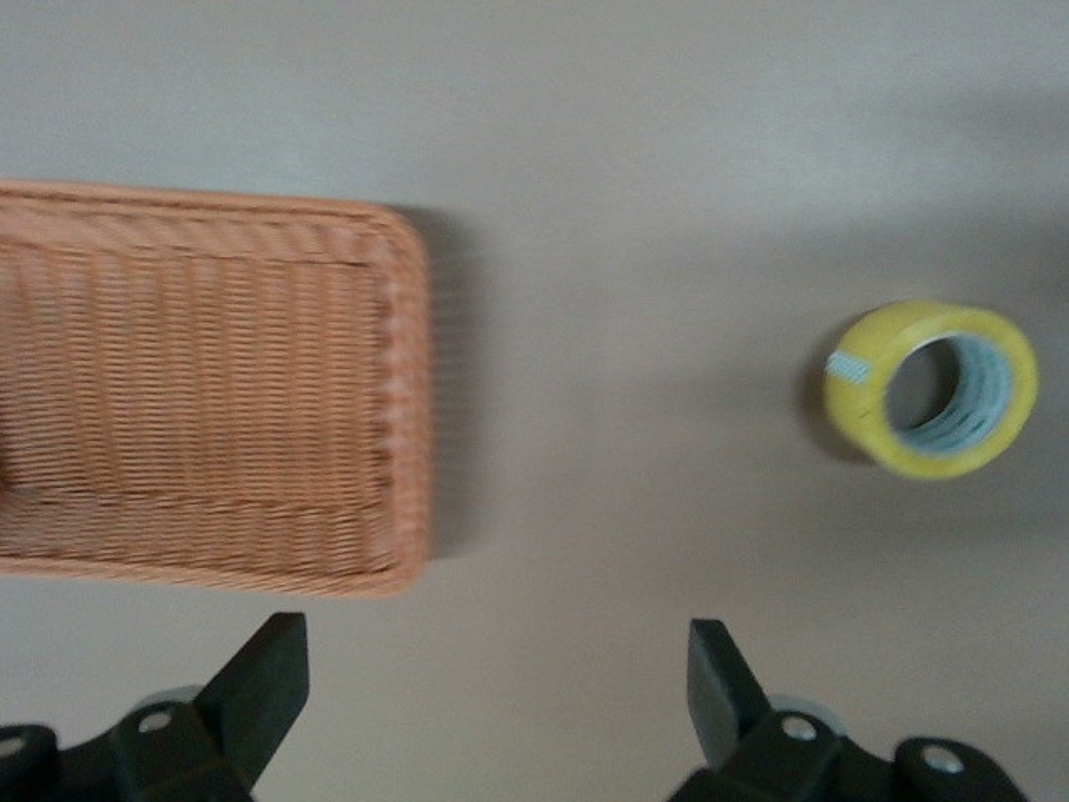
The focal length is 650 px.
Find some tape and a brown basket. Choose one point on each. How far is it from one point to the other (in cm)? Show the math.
Tape: pixel (989, 408), depth: about 40.2 cm
Brown basket: pixel (217, 383), depth: about 43.7 cm
Difference in the image plane: about 50.0 cm
Depth difference = 43.7 - 40.2 = 3.5 cm
Total distance = sqrt(difference in the image plane^2 + depth difference^2) = sqrt(50.0^2 + 3.5^2) = 50.1 cm
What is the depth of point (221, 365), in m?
0.43
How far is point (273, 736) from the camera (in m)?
0.13
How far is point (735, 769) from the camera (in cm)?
9.5
